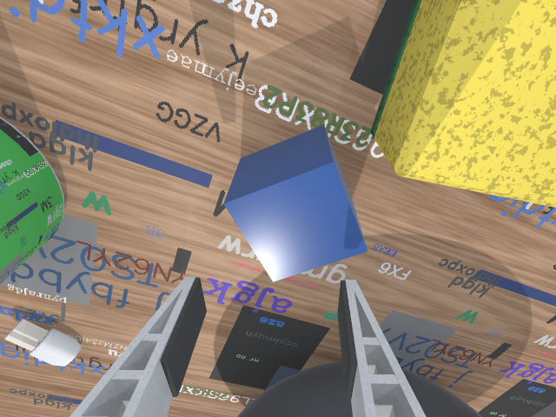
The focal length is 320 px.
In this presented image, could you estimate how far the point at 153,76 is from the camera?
0.12 metres

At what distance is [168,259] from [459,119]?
14.4 cm

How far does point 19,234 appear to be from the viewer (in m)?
0.12

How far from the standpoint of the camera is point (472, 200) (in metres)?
0.14

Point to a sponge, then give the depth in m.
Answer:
[538,102], 0.081 m

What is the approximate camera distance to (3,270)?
0.402 feet

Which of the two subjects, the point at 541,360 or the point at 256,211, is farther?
the point at 541,360

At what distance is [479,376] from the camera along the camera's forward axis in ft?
0.70

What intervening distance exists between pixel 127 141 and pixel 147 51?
0.04 metres

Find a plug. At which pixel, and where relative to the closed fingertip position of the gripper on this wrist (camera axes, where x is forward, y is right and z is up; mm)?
(44, 343), offset (85, -127, -47)

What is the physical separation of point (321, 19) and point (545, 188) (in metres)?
0.09

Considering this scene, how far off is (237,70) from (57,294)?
0.515ft

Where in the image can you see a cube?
(295, 206)

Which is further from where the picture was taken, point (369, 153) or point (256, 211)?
point (369, 153)

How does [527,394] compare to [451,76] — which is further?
[527,394]

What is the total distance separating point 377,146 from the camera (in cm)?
13.0

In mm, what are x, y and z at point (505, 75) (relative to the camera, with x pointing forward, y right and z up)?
(78, 59, 35)

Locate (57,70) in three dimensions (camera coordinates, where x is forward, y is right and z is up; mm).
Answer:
(122, -79, 50)

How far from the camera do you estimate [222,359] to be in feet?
0.69

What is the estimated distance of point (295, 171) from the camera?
0.331 ft
